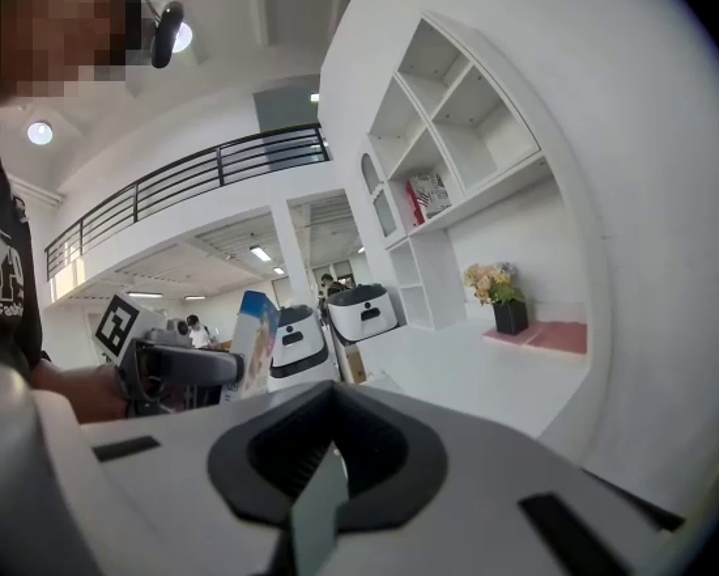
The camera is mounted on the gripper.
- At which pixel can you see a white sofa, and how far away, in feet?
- White sofa not found.
- Compare the surface at column 212, row 125 with the surface at column 486, row 329: which one is closer to the camera?
- The surface at column 486, row 329.
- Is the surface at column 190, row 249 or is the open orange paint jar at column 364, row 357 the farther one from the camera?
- Not found.
- The surface at column 320, row 331 or the surface at column 243, row 193, which one's closer?
- The surface at column 320, row 331.
- Point to any box, then give the depth in feet.
- column 252, row 335, 0.5 ft
